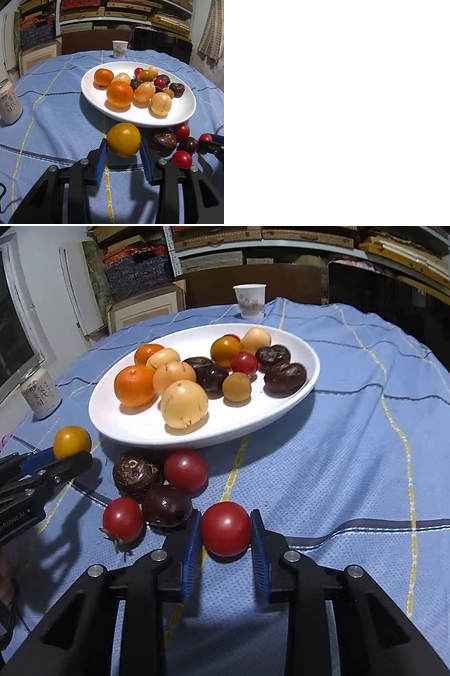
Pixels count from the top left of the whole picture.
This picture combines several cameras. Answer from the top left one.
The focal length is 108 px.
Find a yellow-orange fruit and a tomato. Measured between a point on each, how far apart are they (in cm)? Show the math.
Yellow-orange fruit: pixel (123, 139), depth ≈ 9.7 cm
Tomato: pixel (205, 137), depth ≈ 14.0 cm
Difference in the image plane ≈ 14.0 cm
Depth difference = 14.0 − 9.7 = 4.3 cm
Total distance = √(difference in the image plane² + depth difference²) = √(14.0² + 4.3²) = 14.6 cm
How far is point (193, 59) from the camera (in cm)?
130.4
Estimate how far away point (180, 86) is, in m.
0.231
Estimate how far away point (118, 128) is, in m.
0.105
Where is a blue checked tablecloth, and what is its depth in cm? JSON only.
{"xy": [55, 113], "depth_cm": 17.4}
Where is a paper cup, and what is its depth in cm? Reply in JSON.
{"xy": [119, 49], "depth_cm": 41.4}
